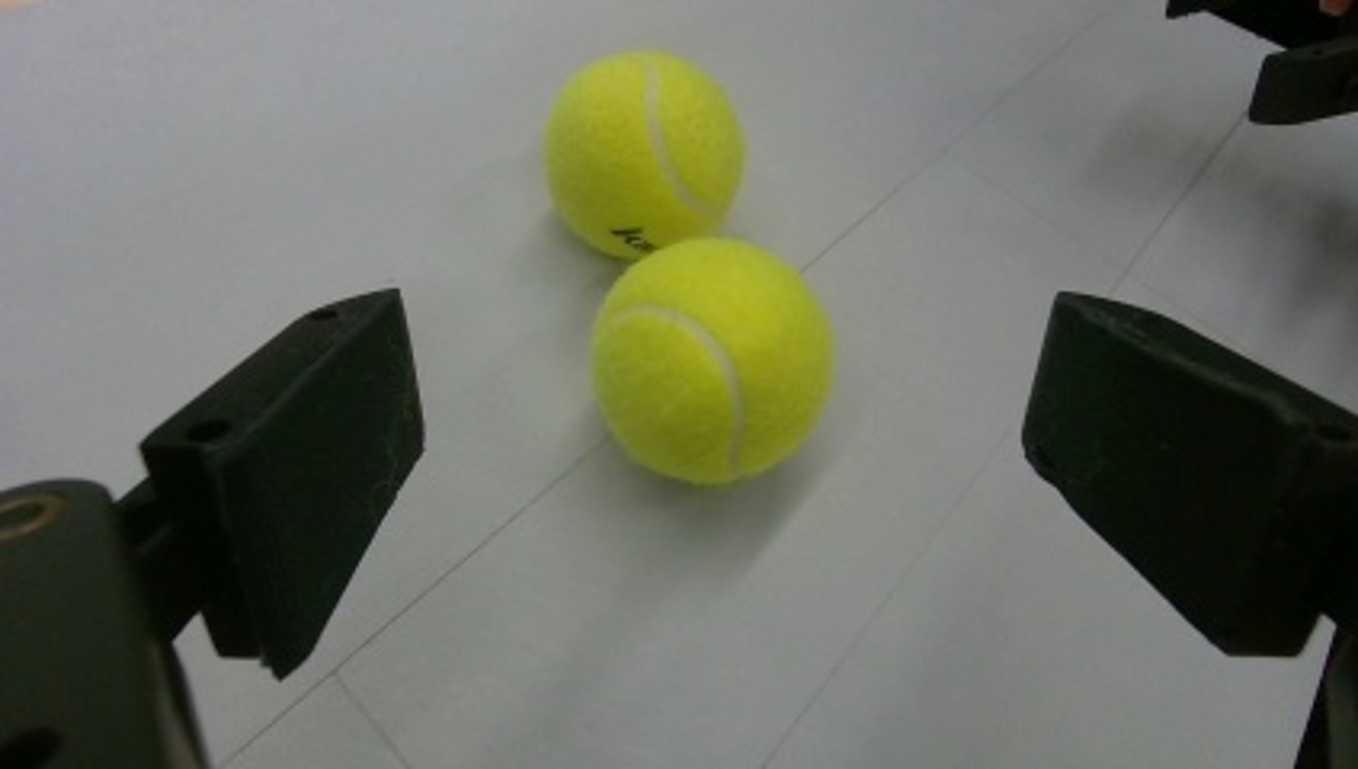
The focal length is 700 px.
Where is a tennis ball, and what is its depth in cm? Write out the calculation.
Pixel: (642, 129)
Edges: (547, 185), (734, 117)
Span in pixels = √((734 − 547)² + (185 − 117)²) = 199 px
Physical span ≈ 6.2 cm
Distance = focal length × physical span ÷ span in pixels = 700 × 6.2 ÷ 199 = 21.8 cm
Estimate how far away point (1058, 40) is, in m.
0.377
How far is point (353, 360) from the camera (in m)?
0.081
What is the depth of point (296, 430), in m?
0.070
